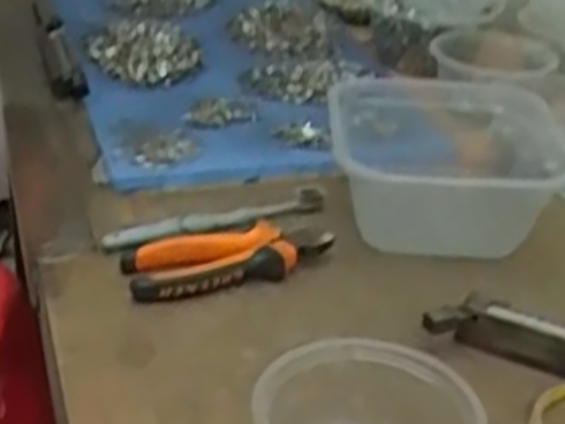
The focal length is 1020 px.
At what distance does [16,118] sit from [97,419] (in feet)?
1.331

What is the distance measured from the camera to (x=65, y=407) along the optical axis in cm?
59.2

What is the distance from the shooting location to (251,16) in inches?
42.87

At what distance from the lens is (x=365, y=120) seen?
872 millimetres

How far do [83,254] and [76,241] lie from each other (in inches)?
0.57

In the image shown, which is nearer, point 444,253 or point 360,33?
point 444,253

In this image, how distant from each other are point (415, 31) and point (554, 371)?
18.36 inches

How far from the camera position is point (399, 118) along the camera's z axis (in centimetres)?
88.3

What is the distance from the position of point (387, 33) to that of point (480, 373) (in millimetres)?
473

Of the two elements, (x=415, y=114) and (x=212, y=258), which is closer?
(x=212, y=258)

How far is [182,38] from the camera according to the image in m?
1.018

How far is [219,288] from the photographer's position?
687mm

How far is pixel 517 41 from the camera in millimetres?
1020

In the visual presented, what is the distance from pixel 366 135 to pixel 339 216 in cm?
12.5

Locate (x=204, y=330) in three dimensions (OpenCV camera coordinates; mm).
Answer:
(-50, 76, 654)

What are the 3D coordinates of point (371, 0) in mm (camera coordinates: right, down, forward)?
(91, -216, 1062)

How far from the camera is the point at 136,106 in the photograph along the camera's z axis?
892mm

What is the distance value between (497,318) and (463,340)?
0.086 feet

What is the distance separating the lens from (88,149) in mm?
847

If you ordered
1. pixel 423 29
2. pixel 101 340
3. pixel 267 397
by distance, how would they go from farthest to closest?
pixel 423 29
pixel 101 340
pixel 267 397

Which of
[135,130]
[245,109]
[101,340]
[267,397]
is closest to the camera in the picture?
[267,397]

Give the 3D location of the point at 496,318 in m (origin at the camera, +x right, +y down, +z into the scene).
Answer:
(0.133, 0.066, 0.648)

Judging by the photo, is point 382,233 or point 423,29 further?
point 423,29
